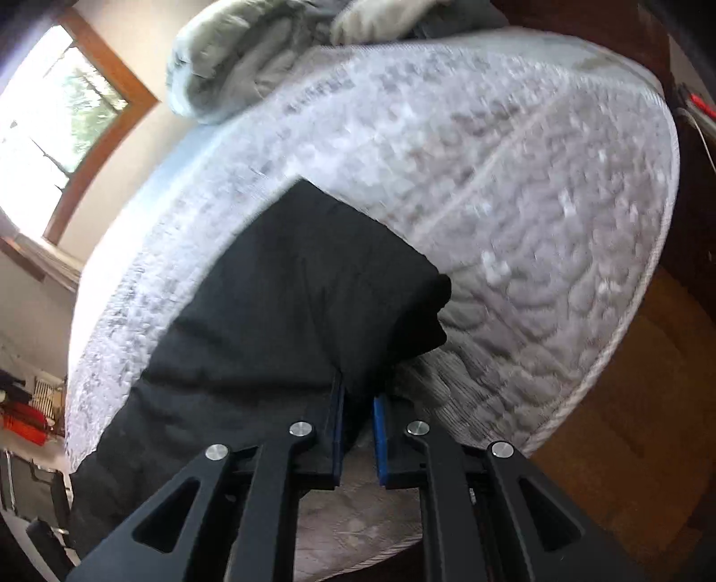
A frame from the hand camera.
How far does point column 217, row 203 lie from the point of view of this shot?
~35.8 centimetres

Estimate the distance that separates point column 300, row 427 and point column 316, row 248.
~9.7 centimetres

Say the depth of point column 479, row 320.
~14.5 centimetres

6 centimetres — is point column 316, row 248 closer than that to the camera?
No

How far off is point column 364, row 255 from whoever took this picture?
~12.8 centimetres

